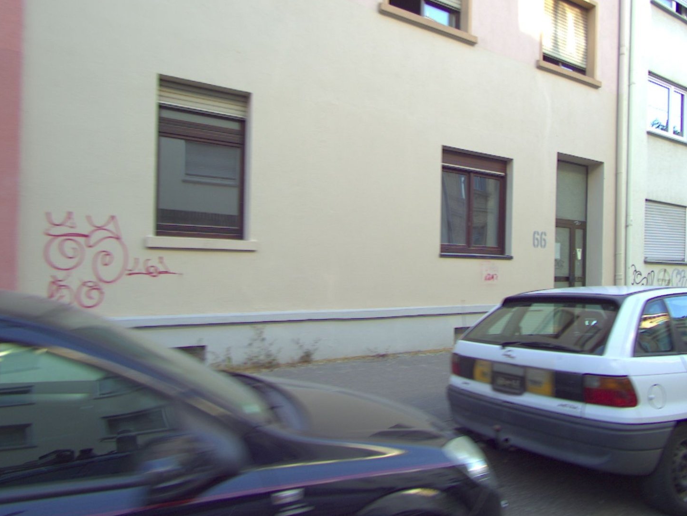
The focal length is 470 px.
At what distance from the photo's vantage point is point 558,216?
31.5 ft

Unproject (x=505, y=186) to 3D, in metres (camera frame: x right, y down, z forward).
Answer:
(2.86, -1.20, 8.35)

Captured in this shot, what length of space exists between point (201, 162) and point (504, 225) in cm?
637

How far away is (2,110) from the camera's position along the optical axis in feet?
14.7

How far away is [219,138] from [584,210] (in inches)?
308

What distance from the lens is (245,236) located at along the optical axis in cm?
586

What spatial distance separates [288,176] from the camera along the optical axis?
240 inches

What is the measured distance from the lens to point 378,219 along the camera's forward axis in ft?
22.4

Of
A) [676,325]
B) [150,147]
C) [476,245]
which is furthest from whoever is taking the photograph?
[476,245]

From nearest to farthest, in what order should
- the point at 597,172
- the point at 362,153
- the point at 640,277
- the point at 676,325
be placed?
the point at 676,325 → the point at 362,153 → the point at 597,172 → the point at 640,277

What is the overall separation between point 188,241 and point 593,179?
8346 millimetres

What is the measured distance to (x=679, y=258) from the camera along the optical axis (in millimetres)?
11636

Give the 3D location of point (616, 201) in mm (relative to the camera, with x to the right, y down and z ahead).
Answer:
(5653, -1126, 9822)

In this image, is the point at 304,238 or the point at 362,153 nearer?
the point at 304,238

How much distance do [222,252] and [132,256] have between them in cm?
100

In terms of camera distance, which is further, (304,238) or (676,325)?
(304,238)

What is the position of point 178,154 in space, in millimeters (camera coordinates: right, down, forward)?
(-3765, -2254, 10701)

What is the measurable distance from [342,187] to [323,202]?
36cm

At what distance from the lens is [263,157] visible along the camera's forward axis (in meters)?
5.96

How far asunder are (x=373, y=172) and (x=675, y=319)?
4.11 m

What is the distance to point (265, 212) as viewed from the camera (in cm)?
594

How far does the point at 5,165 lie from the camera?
14.8 feet

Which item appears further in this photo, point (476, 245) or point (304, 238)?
point (476, 245)
